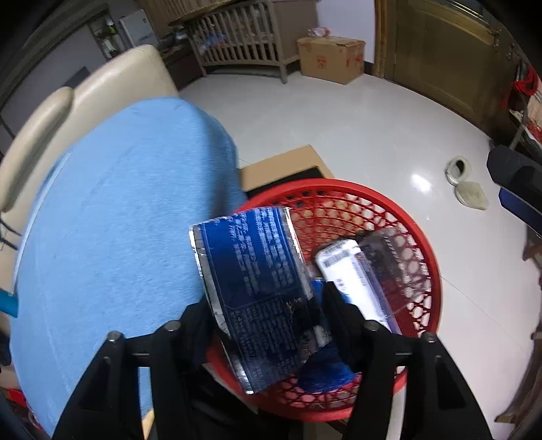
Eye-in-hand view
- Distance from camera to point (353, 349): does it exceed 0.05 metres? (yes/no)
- yes
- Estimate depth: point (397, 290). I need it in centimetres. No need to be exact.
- The depth is 18 centimetres.
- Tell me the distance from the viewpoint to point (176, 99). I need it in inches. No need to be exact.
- Around 12 inches.
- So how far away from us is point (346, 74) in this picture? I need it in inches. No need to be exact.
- The depth is 48 inches.
